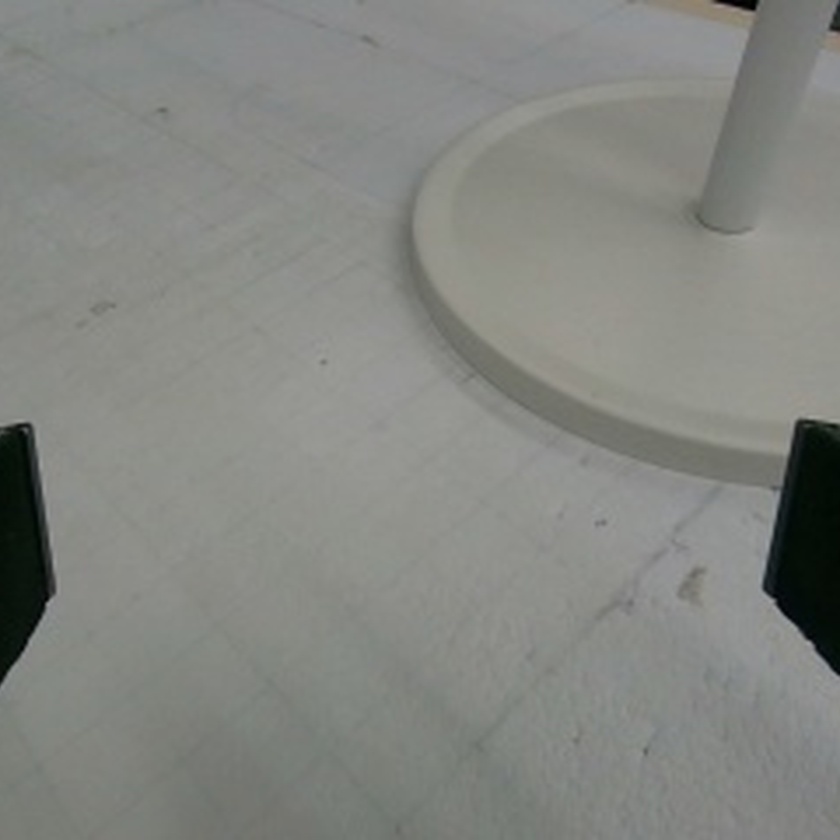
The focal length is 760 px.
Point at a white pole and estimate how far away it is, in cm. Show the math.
Position in the image: (750, 152)
Endpoints: (734, 99), (793, 121)
Size in the image = sqrt((793 - 734)^2 + (121 - 99)^2) = 63 px
Physical size: about 1.8 cm
Depth = focal length * physical size / size in the image = 760 * 1.8 / 63 = 21.7 cm
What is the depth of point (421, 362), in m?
0.232
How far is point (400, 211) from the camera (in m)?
0.287
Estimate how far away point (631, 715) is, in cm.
15.6
